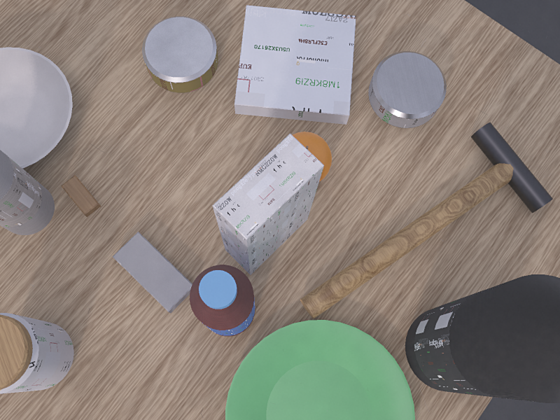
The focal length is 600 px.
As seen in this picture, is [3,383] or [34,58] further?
[34,58]

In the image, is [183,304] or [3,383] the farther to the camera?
[183,304]

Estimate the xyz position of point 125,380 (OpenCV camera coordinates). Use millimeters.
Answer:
(-160, 177, 624)

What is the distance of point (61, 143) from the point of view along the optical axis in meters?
0.689

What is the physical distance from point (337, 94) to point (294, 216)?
18.1cm

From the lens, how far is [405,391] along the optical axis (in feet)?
2.012

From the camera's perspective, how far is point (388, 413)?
0.614 meters

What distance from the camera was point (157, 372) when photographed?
62.7cm

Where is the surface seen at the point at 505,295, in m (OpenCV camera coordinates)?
(0.156, 0.059, 0.417)

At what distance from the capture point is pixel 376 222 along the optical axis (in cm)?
67.6

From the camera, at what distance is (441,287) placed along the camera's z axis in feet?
2.164

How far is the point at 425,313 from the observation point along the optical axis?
63.0 cm

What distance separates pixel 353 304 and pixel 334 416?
118 millimetres

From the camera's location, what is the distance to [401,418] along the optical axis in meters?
0.609

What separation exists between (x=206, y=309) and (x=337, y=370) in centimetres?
19.4

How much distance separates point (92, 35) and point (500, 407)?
1215mm

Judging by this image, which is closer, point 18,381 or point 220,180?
point 18,381
